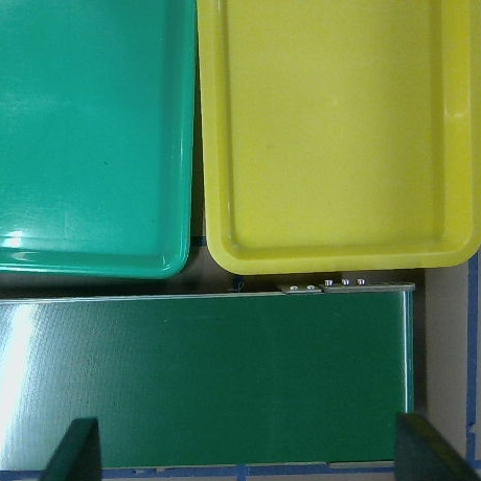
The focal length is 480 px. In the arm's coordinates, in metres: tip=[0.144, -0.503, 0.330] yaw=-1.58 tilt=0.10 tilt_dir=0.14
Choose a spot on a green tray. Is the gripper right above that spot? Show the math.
Green tray: pixel (63, 99)
Spot straight below the gripper: (228, 319)
Error right in the image ≈ -0.158 m
Error up in the image ≈ 0.213 m
Image right, in the arm's axes = (cos(yaw), sin(yaw)) = (cos(-1.58), sin(-1.58)) = (-0.009, -1.000)
Image up, in the arm's axes = (-sin(yaw), cos(yaw)) = (1.000, -0.009)
Move = error right * image right + error up * image up = -0.158 * (-0.009, -1.000) + 0.213 * (1.000, -0.009) = (0.214, 0.156) m
Target = tip + move = (0.144, -0.503) + (0.214, 0.156) = (0.358, -0.347) m
Length of the move = sqrt(0.214^2 + 0.156^2) = 0.265 m
Lined up (within 0.02 m)? 0.265 >= 0.02, so no
